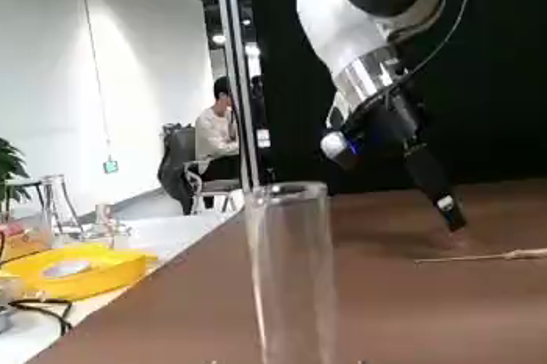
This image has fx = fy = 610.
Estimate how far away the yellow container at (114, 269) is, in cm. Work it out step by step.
True size ≈ 16.3 cm
Opposite edges: (25, 284), (151, 254)
Size in the image = √((151 − 25)² + (284 − 254)²) = 130 px
Depth = focal length × true size / size in the image = 610 × 16.3 / 130 = 76.5 cm
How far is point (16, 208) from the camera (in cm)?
104.5
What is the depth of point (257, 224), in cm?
13.1
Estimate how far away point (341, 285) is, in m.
0.68
